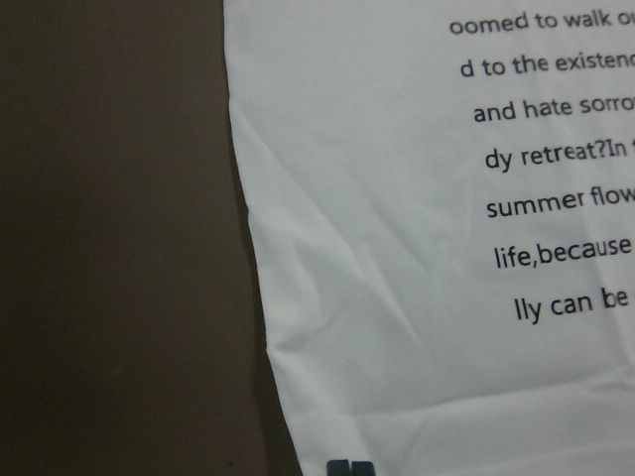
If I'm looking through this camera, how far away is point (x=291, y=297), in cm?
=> 19.0 centimetres
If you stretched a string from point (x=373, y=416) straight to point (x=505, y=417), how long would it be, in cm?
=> 5.5 centimetres
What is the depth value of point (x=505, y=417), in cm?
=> 18.8 centimetres
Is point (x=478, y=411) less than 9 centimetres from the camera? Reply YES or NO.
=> NO
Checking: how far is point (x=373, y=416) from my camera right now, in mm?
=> 184 millimetres
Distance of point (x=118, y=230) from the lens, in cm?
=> 19.0 centimetres
